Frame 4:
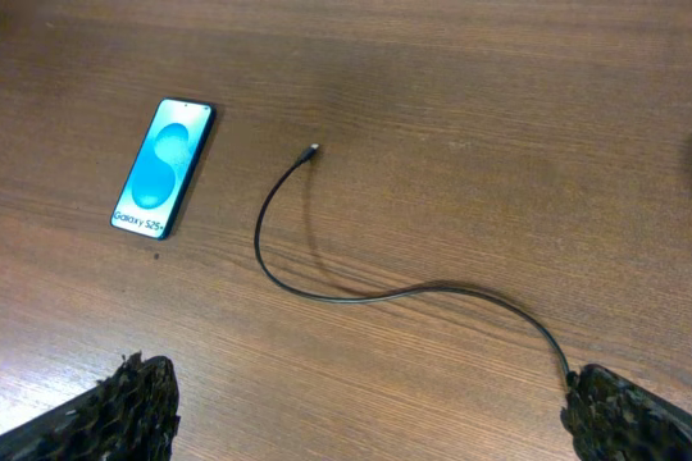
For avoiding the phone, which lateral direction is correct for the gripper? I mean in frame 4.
Right
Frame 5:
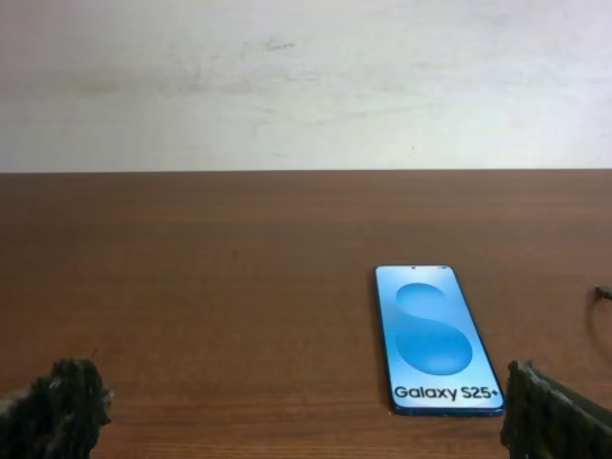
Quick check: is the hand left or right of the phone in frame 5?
Left
